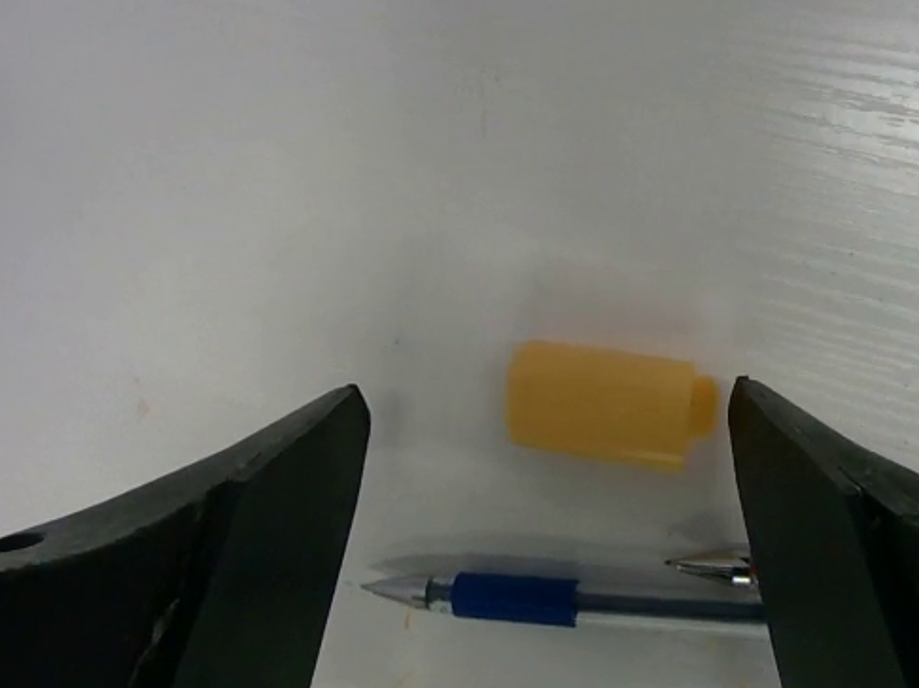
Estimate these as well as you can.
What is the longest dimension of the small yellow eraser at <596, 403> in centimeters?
4.5
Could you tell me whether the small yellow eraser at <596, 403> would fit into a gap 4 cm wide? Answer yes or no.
Yes
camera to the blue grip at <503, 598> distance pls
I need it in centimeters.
16.9
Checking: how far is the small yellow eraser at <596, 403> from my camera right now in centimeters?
15.5
